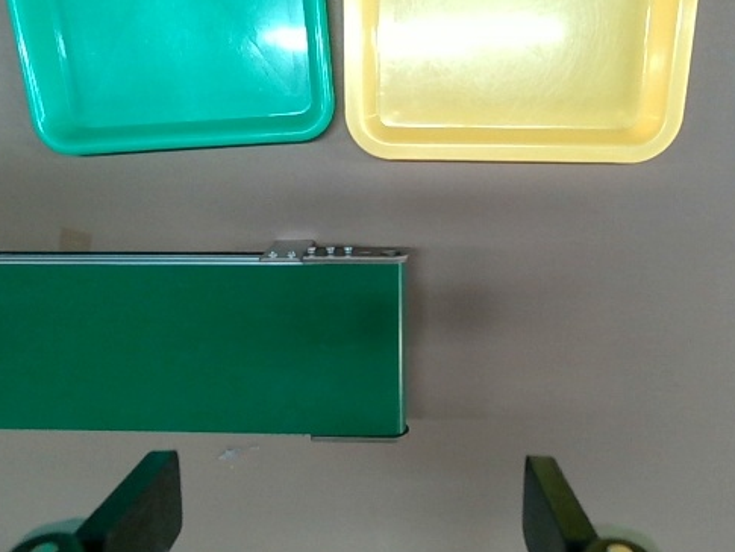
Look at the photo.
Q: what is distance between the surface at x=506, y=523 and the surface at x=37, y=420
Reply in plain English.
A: The actual distance between the surface at x=506, y=523 and the surface at x=37, y=420 is close to 44.8 cm.
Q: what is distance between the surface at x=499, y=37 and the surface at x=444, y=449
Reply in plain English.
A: The actual distance between the surface at x=499, y=37 and the surface at x=444, y=449 is close to 37.9 cm.
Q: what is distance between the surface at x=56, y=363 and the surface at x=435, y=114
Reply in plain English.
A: The actual distance between the surface at x=56, y=363 and the surface at x=435, y=114 is close to 37.8 cm.
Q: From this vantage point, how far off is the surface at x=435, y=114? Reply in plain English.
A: From where the picture was taken, the surface at x=435, y=114 is about 48.3 cm away.
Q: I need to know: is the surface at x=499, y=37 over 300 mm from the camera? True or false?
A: True.
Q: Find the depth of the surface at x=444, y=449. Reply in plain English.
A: From the lens, the surface at x=444, y=449 is about 57.2 cm away.
